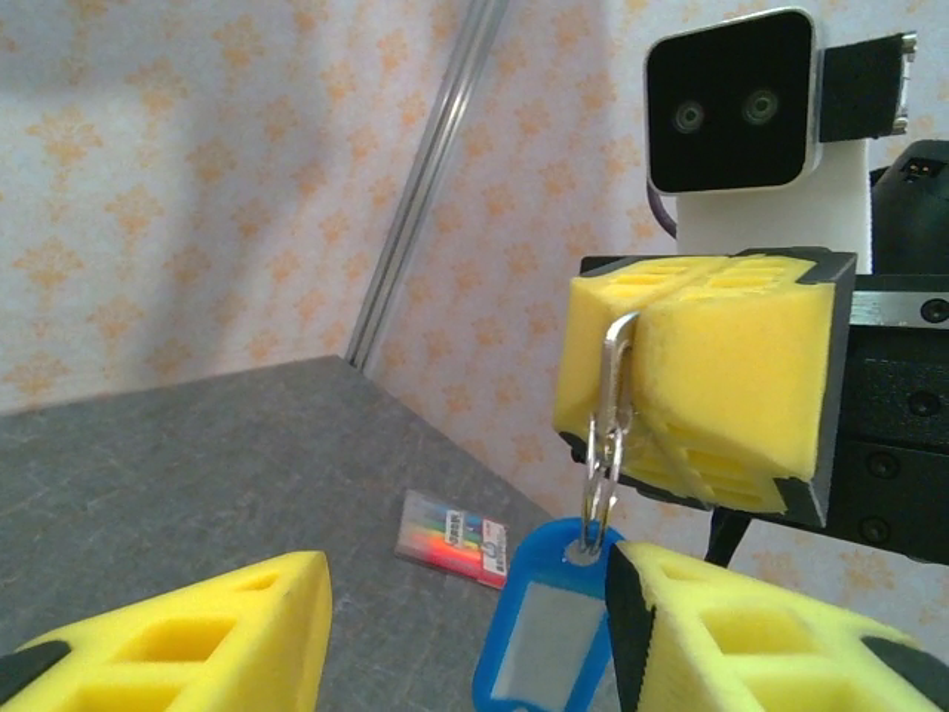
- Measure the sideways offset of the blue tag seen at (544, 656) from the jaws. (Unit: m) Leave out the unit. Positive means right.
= 0.012
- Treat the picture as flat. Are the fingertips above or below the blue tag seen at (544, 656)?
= above
